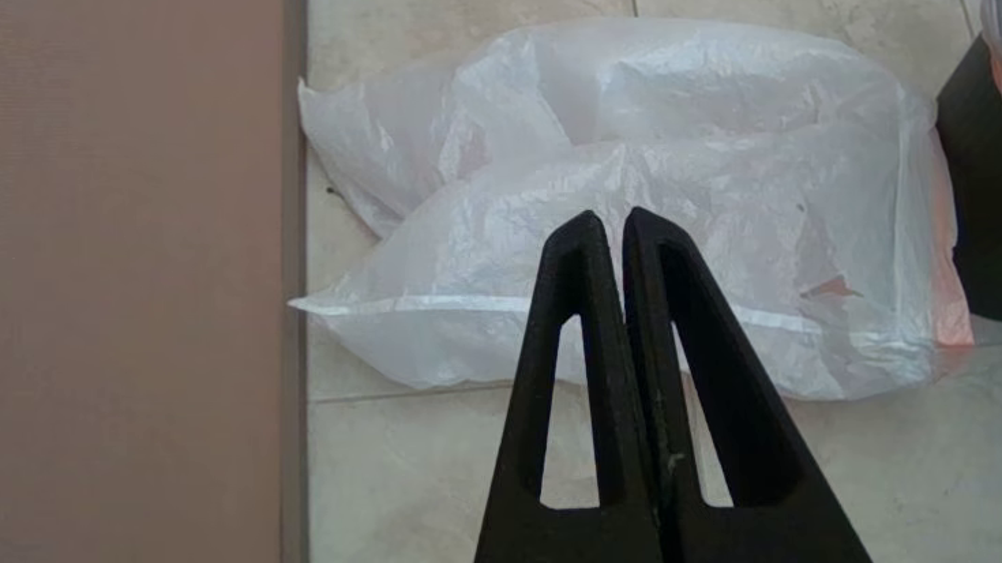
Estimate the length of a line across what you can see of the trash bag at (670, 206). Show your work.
Actual span ≈ 45.6 cm
Opposite edges: (344, 197), (952, 215)
Span in pixels = sqrt((952 - 344)^2 + (215 - 197)^2) = 608 px
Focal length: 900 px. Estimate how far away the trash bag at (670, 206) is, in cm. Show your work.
Distance = focal length * actual span / span in pixels = 900 * 45.6 / 608 = 67.5 cm
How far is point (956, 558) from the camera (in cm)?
67.0
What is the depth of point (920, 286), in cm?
58.6
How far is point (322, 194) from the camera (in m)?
0.754
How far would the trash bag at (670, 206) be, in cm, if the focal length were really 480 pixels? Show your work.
Distance = focal length * actual span / span in pixels = 480 * 45.6 / 608 = 36.0 cm
